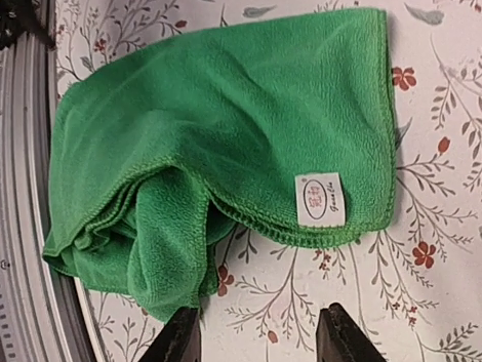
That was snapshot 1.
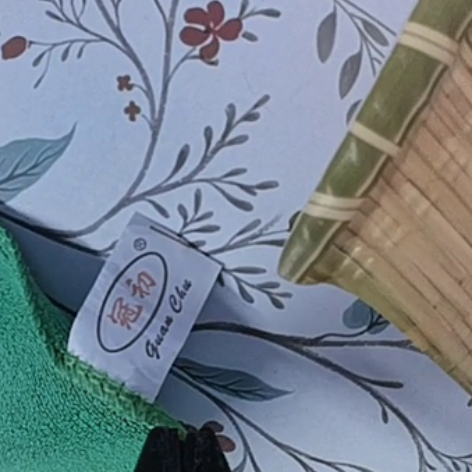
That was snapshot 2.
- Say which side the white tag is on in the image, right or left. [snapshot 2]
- left
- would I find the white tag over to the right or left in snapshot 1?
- right
